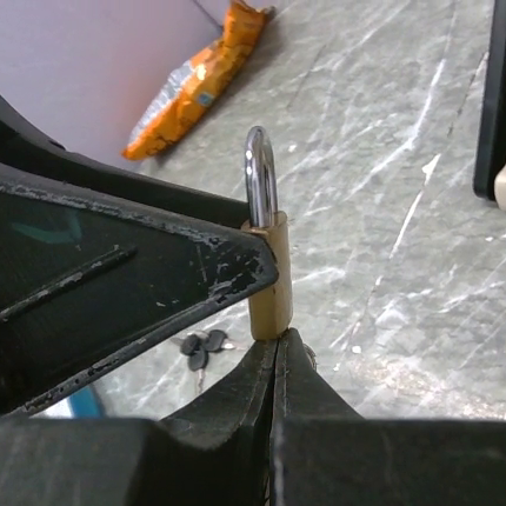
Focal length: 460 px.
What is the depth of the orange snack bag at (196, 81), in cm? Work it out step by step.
Real size ≈ 6.0 cm
Opposite edges: (180, 67), (215, 97)
Size in pixels = sqrt((215 - 180)^2 + (97 - 67)^2) = 46 px
Distance = focal length * real size / size in pixels = 460 * 6.0 / 46 = 60.0 cm
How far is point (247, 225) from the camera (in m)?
0.131
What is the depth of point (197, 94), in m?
0.619
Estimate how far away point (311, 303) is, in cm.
38.7
